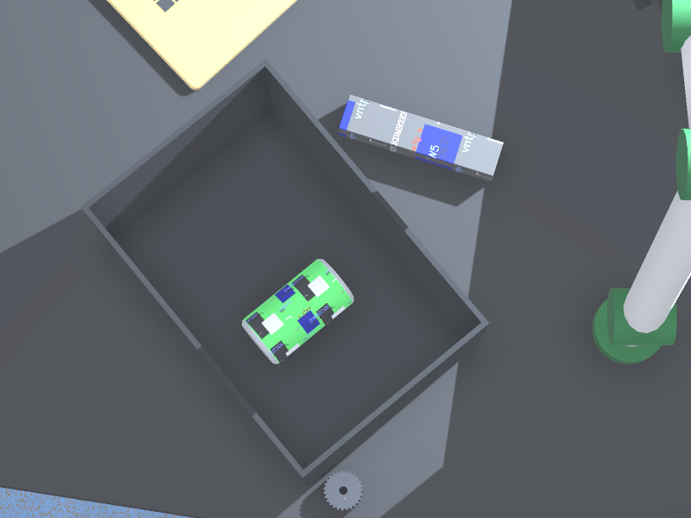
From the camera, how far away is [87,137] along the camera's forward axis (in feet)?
7.89

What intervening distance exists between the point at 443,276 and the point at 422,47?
0.38 meters

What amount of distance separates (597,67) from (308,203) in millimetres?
387

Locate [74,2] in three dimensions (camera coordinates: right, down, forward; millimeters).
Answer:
(-330, -313, 2432)

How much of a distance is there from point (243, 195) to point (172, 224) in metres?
0.09

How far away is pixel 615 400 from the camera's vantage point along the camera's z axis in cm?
235.5

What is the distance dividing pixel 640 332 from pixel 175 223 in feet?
1.87

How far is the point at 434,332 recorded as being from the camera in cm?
236.5

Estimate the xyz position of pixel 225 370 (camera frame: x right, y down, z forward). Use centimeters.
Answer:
(-14.1, 13.2, 235.9)

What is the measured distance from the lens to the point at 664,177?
7.863 ft

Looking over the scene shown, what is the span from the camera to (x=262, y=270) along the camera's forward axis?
2.38 metres

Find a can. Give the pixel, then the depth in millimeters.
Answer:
[298, 311], 2303 millimeters

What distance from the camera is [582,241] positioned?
7.824 feet

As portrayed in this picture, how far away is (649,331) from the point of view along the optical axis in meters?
2.22

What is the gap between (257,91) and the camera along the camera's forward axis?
2270 mm
